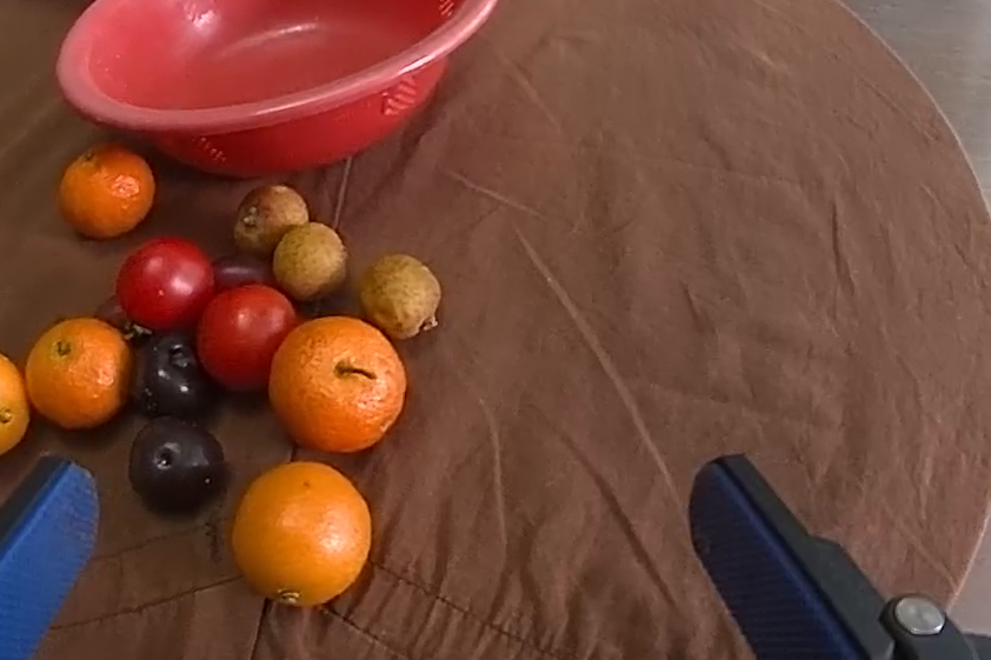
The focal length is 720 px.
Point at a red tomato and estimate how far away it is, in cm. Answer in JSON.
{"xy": [241, 330], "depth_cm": 21.2}
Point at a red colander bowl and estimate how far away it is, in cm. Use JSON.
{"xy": [280, 42], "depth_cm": 36.4}
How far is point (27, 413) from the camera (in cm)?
21.2
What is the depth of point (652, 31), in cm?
34.8
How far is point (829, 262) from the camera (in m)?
0.233
